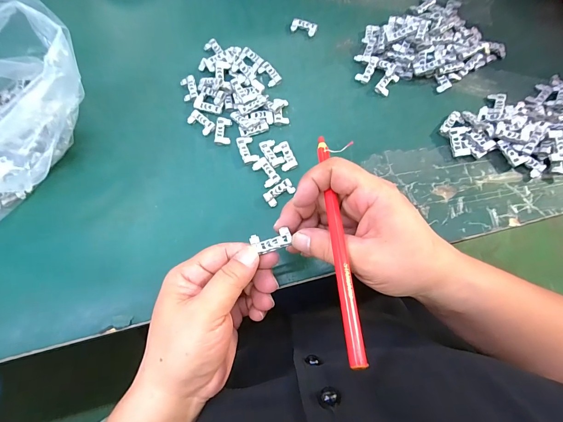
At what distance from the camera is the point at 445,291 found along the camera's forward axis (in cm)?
19.6

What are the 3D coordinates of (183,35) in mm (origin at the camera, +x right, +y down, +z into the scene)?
(-119, -214, 372)

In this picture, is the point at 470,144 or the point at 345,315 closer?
the point at 345,315

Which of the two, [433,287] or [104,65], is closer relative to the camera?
[433,287]

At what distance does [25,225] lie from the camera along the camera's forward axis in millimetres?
297

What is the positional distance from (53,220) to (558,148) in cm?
49.7

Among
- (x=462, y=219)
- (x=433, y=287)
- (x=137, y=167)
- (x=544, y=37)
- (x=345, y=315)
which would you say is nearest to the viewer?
(x=345, y=315)

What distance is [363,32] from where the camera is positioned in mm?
361

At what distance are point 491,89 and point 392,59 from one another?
0.113m

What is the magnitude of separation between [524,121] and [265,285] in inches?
12.00

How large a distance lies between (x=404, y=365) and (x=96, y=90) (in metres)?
0.407

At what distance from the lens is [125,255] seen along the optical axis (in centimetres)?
28.8

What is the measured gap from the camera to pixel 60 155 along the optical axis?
0.994ft

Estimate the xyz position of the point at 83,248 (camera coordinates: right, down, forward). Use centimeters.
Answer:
(-18.9, 3.6, 29.0)

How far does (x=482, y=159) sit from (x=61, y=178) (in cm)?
43.0

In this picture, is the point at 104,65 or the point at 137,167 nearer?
the point at 137,167

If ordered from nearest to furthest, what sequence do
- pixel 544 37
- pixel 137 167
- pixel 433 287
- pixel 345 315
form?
pixel 345 315, pixel 433 287, pixel 137 167, pixel 544 37

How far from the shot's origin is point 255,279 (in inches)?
8.82

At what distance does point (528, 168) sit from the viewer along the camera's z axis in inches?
11.82

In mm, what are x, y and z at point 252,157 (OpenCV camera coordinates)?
(-29, -54, 310)

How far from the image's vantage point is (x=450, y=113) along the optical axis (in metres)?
0.323

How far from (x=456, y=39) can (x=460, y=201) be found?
0.188 metres

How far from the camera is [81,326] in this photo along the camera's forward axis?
10.41 inches
